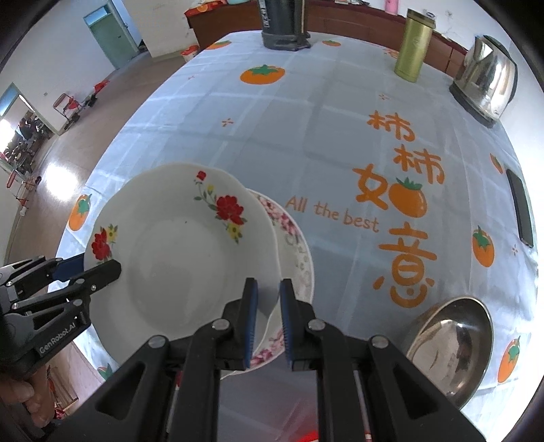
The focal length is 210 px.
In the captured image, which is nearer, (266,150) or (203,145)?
(266,150)

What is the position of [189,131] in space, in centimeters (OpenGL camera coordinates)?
(-12.4, 16.5, -29.4)

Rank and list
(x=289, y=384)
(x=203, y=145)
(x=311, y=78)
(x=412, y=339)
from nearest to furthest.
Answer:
(x=412, y=339) → (x=289, y=384) → (x=203, y=145) → (x=311, y=78)

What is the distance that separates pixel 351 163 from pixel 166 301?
9.76 inches

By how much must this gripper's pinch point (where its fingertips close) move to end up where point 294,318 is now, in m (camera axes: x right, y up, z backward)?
(0.011, 0.000, 0.047)

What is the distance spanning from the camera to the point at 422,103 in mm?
260

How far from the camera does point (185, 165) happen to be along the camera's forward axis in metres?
0.151

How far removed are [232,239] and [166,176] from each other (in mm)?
78

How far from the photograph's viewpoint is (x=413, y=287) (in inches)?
6.86

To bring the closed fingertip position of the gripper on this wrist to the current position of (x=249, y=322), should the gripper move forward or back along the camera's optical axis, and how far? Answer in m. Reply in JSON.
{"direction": "back", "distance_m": 0.046}

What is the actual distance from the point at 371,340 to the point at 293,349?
0.031m

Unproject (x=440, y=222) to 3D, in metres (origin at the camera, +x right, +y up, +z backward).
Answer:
(0.216, 0.013, -0.191)

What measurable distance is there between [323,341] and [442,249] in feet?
0.727

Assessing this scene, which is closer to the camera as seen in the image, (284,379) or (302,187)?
(284,379)

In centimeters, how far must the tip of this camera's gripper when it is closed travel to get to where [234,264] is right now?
3.3

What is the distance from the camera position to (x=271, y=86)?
30.8cm

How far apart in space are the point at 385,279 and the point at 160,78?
3366 mm

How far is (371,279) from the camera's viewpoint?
18.6 cm

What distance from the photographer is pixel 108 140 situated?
173.6cm

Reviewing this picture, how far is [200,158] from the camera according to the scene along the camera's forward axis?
10.55 inches

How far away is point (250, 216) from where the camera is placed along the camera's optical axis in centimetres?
14.1

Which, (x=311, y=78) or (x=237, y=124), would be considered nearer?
(x=237, y=124)

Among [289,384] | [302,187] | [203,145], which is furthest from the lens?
[203,145]

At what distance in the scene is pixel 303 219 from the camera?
0.710ft

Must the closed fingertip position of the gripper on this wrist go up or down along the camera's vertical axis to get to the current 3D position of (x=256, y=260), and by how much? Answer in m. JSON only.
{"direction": "up", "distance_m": 0.019}

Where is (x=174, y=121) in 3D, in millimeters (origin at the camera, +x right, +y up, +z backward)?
(-167, 202, -313)

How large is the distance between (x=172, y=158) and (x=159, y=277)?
202mm
